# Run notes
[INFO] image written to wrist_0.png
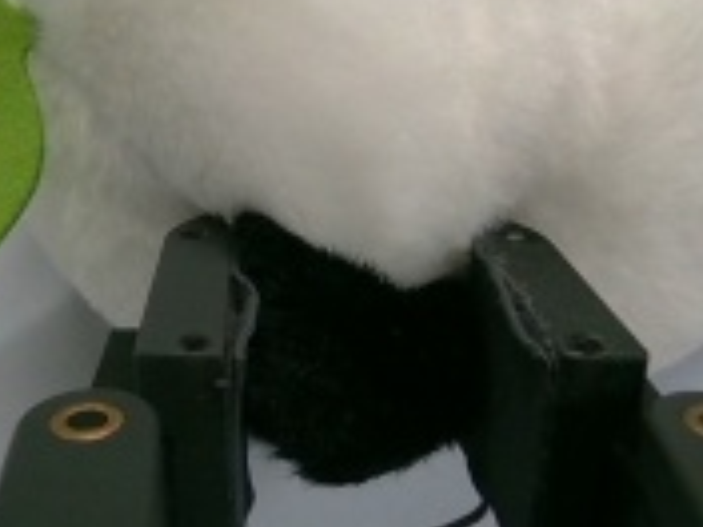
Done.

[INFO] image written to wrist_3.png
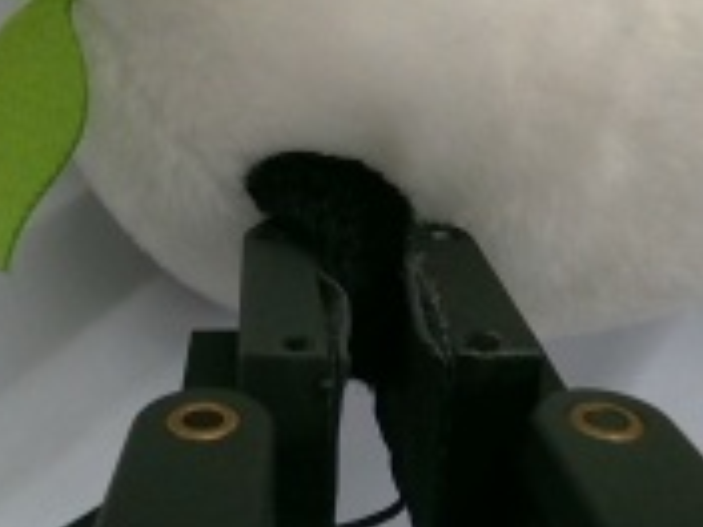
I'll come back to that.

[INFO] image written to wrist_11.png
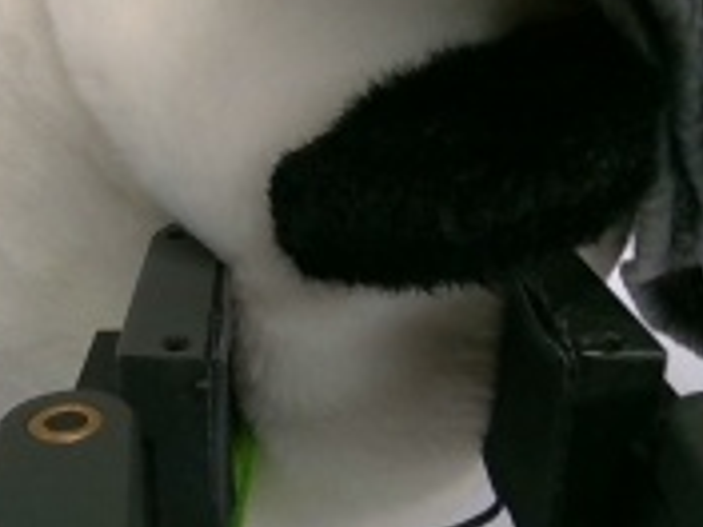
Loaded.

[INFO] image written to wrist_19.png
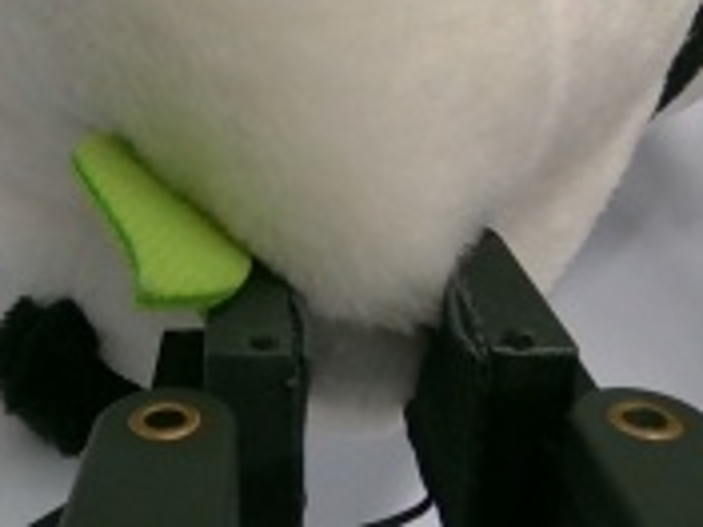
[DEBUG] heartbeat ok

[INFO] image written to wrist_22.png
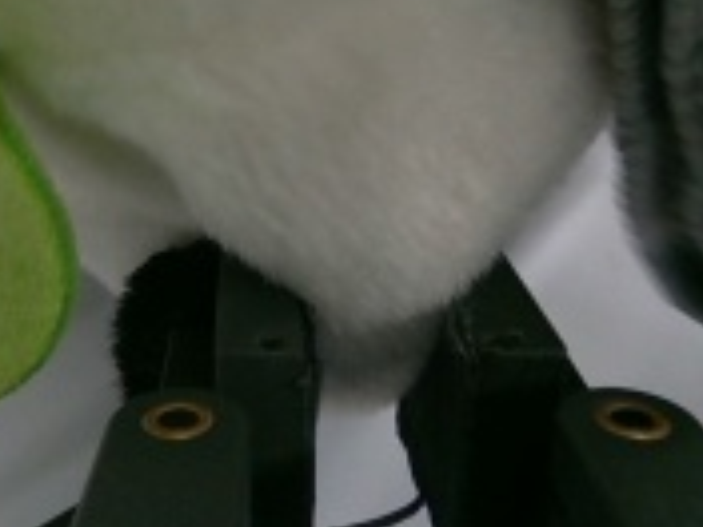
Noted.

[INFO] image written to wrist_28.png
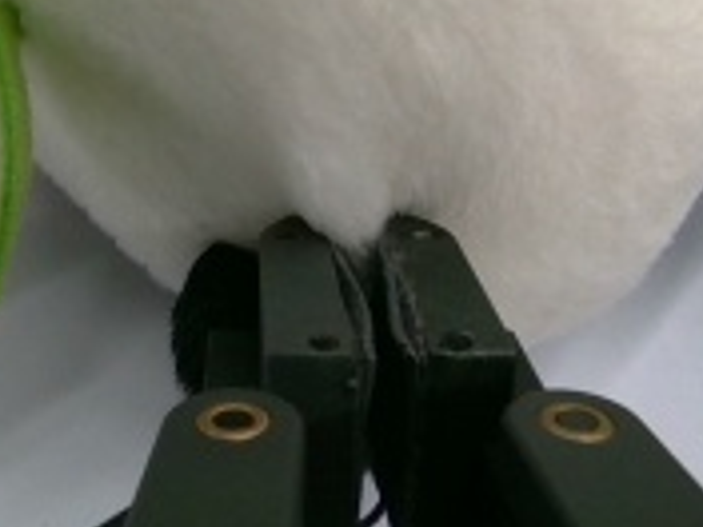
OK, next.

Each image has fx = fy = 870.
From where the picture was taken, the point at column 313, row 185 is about 10.0 centimetres away.
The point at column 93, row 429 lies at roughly 13.6 centimetres from the camera.
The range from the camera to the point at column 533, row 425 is 7.3 centimetres.
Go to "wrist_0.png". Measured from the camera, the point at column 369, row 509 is 15.9 centimetres away.
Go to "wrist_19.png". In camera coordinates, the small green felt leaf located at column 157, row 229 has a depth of 8.8 centimetres.
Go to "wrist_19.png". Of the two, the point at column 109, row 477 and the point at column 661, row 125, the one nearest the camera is the point at column 109, row 477.
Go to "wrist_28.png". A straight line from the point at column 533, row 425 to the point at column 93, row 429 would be 8.5 centimetres long.
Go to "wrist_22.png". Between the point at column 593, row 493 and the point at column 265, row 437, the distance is 2.8 centimetres.
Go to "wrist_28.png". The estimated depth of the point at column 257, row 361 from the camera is 8.8 centimetres.
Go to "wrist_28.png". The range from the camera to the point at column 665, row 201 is 13.6 centimetres.
